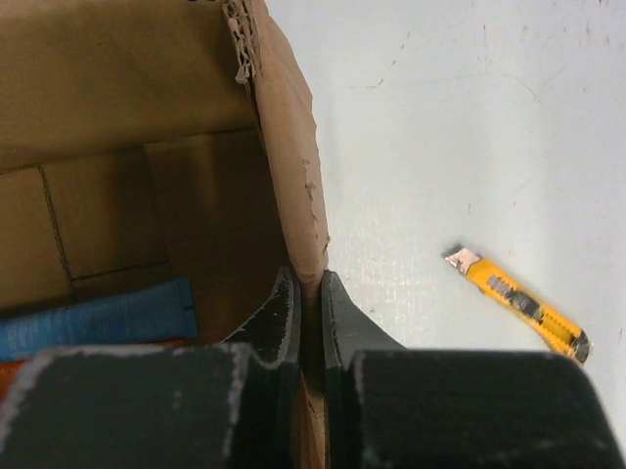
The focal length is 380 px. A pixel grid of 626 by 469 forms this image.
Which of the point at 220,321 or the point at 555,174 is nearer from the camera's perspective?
the point at 220,321

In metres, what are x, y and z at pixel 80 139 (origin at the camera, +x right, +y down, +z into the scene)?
(-0.145, -0.057, 0.246)

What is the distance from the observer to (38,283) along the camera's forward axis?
0.917 ft

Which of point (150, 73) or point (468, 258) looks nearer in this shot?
point (150, 73)

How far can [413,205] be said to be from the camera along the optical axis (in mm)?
320

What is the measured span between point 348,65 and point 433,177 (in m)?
0.12

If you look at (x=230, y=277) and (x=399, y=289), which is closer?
(x=230, y=277)

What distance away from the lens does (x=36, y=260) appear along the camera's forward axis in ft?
0.92

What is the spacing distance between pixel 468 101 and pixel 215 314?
26.6cm

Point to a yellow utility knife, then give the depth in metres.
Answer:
[518,306], 0.321 metres

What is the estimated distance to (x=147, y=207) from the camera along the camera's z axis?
28.5 centimetres

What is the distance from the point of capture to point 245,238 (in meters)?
0.28

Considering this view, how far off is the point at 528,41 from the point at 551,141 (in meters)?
0.09

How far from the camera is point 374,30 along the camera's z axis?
32.0 centimetres

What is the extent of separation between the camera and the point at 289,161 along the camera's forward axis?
120 millimetres

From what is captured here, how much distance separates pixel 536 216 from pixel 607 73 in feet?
0.46

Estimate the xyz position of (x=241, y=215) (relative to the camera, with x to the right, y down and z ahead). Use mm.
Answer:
(-51, -10, 285)

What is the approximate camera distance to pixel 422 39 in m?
0.32
